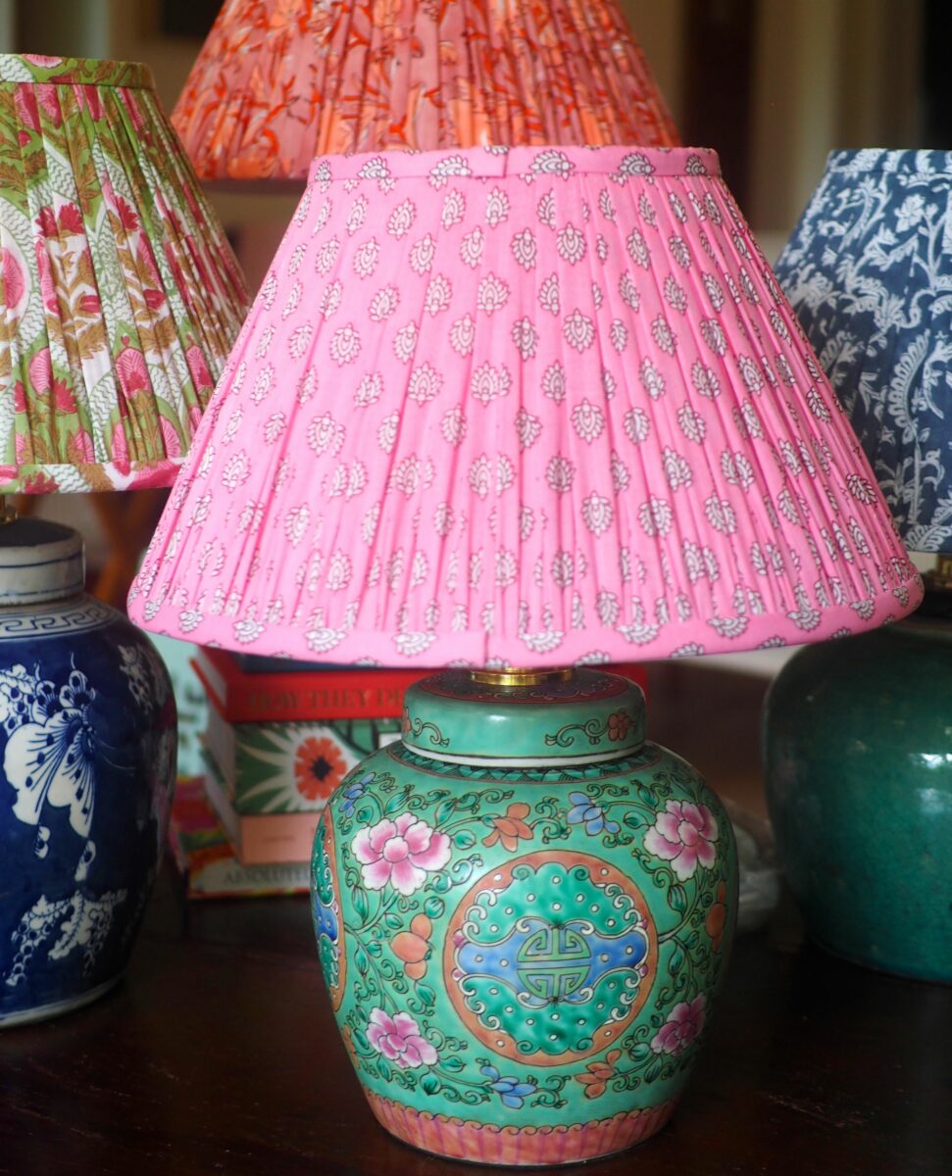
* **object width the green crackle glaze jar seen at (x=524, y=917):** 18.3 centimetres
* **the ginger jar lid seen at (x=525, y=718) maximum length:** 10.6 centimetres
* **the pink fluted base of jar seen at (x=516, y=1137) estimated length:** 12.7 centimetres
